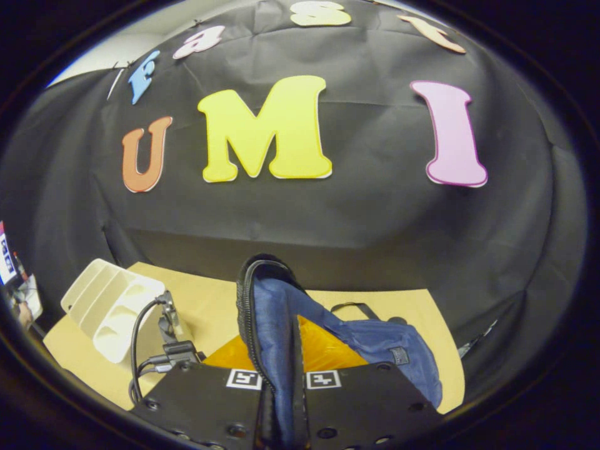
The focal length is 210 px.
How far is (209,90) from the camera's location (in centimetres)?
41.0

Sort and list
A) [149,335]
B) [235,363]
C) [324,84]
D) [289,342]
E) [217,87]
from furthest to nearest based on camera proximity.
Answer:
[217,87] > [324,84] > [149,335] > [289,342] > [235,363]

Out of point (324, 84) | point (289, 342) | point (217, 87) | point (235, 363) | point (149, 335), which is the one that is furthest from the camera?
point (217, 87)

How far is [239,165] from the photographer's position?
0.485 m

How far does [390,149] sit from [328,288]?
0.454 meters

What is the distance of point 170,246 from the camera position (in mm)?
598

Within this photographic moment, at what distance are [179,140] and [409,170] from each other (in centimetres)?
63.5

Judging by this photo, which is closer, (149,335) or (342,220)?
(149,335)

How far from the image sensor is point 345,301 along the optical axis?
513 millimetres

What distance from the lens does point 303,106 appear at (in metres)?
0.397

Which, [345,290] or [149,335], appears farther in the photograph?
[345,290]

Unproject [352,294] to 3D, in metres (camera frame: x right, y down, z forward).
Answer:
(0.155, 0.229, 0.538)

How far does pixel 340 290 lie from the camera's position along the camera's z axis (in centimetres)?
55.7

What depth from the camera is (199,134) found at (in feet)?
1.533

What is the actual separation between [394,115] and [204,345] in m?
0.736

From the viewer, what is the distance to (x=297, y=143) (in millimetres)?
434

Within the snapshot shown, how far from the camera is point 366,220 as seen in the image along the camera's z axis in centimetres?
45.0

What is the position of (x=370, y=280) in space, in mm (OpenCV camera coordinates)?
(202, 178, 525)

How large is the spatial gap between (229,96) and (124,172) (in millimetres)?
547

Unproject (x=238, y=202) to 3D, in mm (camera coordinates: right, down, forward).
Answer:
(-163, -68, 511)

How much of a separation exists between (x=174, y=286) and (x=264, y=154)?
1.804 ft

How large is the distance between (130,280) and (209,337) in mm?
241

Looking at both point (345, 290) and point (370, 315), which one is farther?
point (345, 290)
